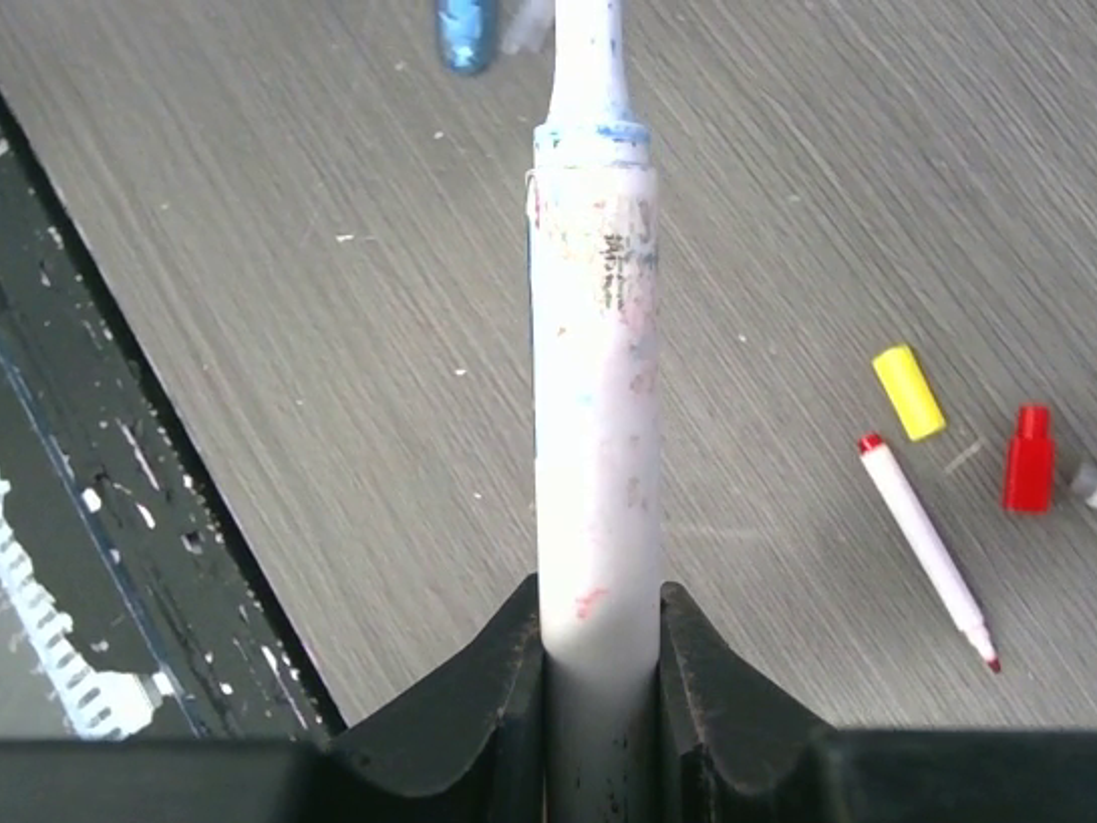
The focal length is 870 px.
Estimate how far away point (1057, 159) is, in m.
0.275
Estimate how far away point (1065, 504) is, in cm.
27.9
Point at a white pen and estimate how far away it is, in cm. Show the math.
Location: (908, 514)
Edges: (866, 437), (998, 670)
Apparent size = √((998 − 866)² + (670 − 437)²) = 268 px
Real size ≈ 8.7 cm
Distance = focal length × real size / apparent size = 870 × 8.7 / 268 = 28.2 cm
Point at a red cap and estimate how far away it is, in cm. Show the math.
Location: (1027, 483)
Edges: (1025, 511), (1035, 405)
Apparent size = √((1035 − 1025)² + (511 − 405)²) = 106 px
Real size ≈ 3.4 cm
Distance = focal length × real size / apparent size = 870 × 3.4 / 106 = 27.9 cm
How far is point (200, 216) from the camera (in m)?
0.383
